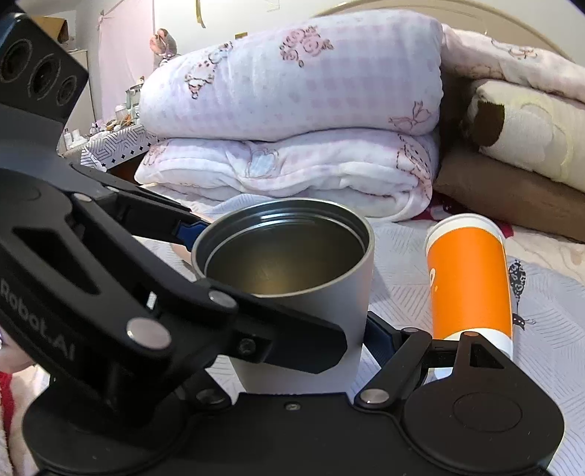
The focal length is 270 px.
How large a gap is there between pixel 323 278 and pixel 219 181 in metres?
0.42

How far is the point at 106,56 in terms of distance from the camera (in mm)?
1476

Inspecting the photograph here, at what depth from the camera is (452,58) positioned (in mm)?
339

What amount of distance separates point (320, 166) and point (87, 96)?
2705mm

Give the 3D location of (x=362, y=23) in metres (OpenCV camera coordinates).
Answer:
(0.098, -0.303, 0.293)

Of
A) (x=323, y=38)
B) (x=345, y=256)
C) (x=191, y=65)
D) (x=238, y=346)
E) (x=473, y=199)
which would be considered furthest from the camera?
(x=191, y=65)

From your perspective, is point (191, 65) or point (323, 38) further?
point (191, 65)

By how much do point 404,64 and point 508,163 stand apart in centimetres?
25.4

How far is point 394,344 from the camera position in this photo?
97mm

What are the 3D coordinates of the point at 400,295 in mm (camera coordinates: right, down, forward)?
(105, 55, 248)

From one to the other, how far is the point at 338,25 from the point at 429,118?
0.20 m

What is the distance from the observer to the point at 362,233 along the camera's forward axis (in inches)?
4.30

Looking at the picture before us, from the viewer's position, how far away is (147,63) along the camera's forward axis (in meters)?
1.35

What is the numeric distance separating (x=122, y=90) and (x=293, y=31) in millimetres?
1931

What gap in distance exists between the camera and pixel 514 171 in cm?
34.7

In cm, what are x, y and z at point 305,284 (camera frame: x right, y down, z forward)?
(0.6, 2.2, 13.3)

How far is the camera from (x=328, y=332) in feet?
0.28

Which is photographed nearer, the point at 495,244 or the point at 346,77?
the point at 495,244

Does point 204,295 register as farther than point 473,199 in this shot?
No

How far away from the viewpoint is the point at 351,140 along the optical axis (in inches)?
15.00

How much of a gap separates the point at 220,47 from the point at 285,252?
0.50m

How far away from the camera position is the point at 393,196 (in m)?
0.38

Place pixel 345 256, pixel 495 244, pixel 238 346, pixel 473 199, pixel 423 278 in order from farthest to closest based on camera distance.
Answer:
1. pixel 473 199
2. pixel 423 278
3. pixel 495 244
4. pixel 345 256
5. pixel 238 346
